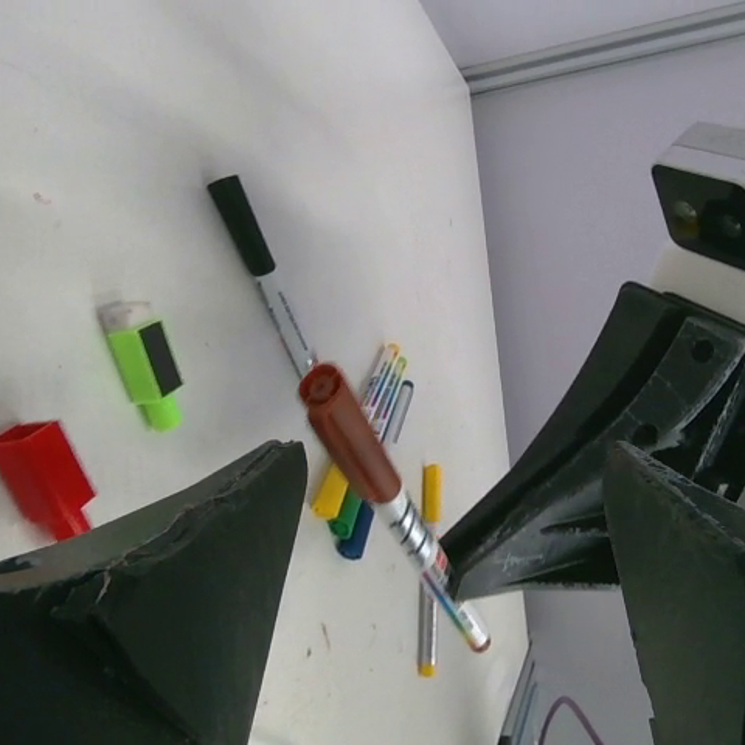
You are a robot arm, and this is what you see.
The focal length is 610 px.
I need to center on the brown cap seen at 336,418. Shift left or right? Left
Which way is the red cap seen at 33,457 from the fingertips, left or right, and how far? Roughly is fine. Left: 4 inches
